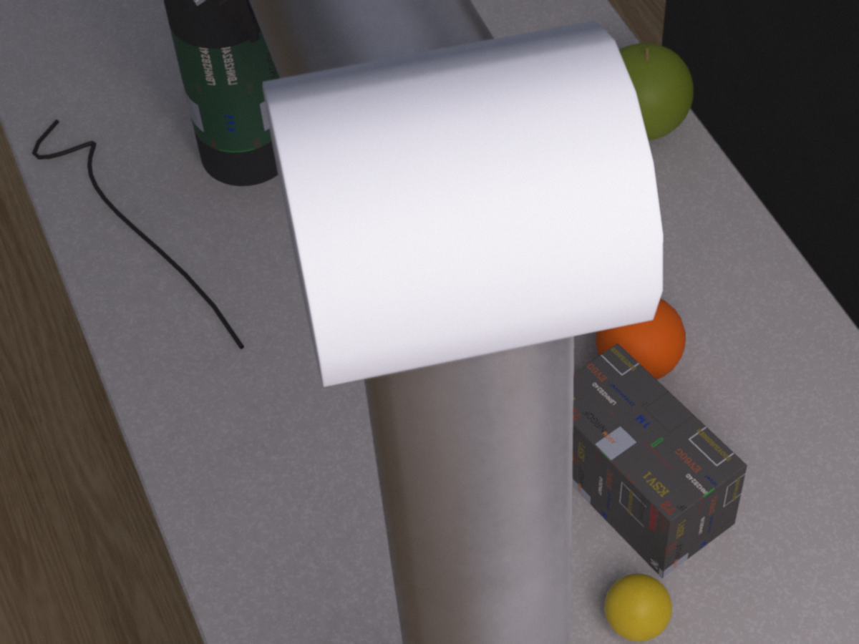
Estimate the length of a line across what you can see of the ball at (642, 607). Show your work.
Actual size ≈ 4.2 cm
Edges: (605, 607), (671, 607)
Size in pixels = 671 - 605 = 66 px
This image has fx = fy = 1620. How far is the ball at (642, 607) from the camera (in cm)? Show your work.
Distance from the camera = focal length * actual size / size in pixels = 1620 * 4.2 / 66 = 103.1 cm
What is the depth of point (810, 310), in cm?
119.2
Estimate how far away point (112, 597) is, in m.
2.049
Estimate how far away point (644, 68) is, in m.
1.250
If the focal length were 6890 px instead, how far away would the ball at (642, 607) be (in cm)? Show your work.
Distance from the camera = focal length * actual size / size in pixels = 6890 * 4.2 / 66 = 438.5 cm
